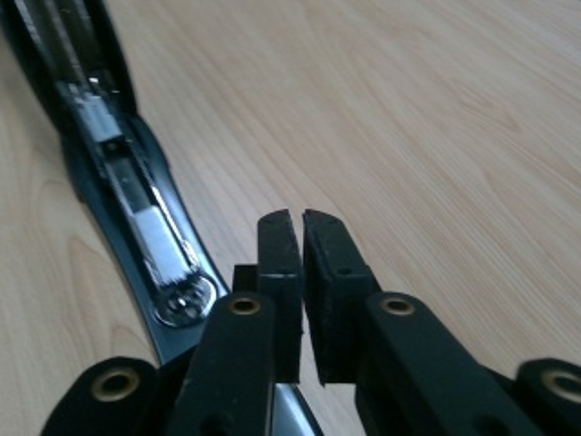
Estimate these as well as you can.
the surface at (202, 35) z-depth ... 0.30 metres
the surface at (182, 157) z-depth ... 0.24 metres
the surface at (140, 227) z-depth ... 0.17 metres
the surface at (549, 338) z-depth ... 0.20 metres
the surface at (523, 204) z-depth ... 0.24 metres
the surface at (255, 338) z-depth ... 0.06 metres
